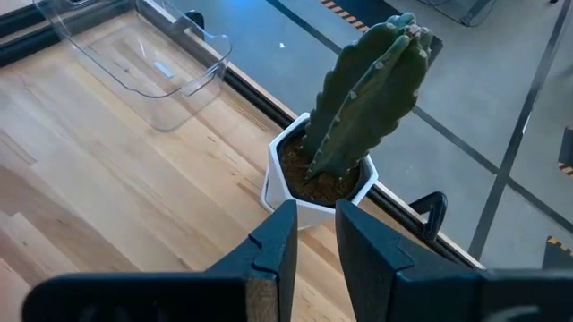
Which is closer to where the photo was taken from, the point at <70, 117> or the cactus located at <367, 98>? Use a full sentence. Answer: Measured from the camera, the closer of the point at <70, 117> and the cactus located at <367, 98> is the cactus located at <367, 98>.
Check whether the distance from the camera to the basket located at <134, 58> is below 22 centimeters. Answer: no
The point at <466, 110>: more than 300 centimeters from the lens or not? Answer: no
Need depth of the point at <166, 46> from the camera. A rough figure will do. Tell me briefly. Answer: The depth of the point at <166, 46> is 56 centimeters.
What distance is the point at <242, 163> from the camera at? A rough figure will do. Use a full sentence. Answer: The estimated depth of the point at <242, 163> from the camera is 49 centimeters.
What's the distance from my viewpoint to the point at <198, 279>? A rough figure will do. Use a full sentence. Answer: The camera sees the point at <198, 279> at a depth of 3 centimeters.
